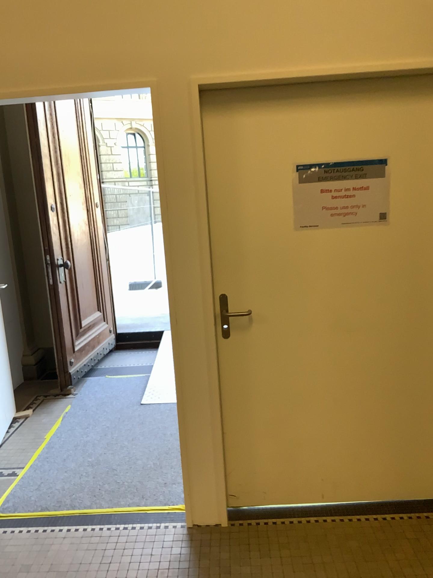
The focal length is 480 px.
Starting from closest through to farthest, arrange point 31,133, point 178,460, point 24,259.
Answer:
1. point 178,460
2. point 31,133
3. point 24,259

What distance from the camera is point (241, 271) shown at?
221 cm

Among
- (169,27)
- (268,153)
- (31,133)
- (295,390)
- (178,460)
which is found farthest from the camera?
(31,133)

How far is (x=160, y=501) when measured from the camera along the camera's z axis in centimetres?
248

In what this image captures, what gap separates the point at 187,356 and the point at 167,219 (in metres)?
0.62

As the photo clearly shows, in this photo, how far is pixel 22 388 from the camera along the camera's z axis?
13.2 feet

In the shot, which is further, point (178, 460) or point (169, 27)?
point (178, 460)

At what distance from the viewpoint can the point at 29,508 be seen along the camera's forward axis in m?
2.49

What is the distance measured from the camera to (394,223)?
2.16m

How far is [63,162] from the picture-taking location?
159 inches

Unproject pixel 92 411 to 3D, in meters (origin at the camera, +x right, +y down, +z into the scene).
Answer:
(-0.92, 0.96, 3.62)

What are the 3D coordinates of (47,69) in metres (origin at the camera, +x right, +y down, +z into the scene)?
(-0.69, -0.88, 1.99)

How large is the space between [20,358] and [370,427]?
3131 millimetres

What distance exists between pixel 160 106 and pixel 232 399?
1.37m

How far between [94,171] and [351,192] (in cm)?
303

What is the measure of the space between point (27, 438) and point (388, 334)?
2447 mm

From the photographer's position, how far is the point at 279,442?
2.35 m

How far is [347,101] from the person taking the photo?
6.80 feet

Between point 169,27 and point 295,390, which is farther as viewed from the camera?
point 295,390

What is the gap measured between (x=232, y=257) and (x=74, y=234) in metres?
2.49

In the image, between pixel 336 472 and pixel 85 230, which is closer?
pixel 336 472

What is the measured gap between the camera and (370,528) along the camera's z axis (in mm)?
2219

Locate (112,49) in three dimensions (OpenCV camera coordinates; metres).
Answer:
(-0.42, -0.95, 1.97)
